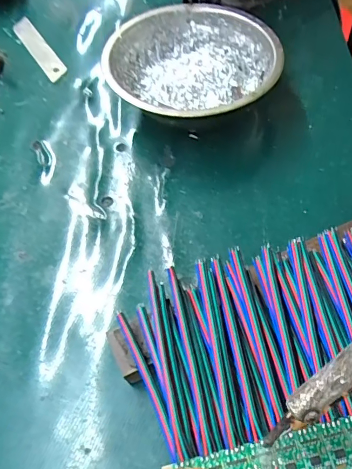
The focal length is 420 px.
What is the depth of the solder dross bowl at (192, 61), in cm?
32.5
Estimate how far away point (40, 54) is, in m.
0.38
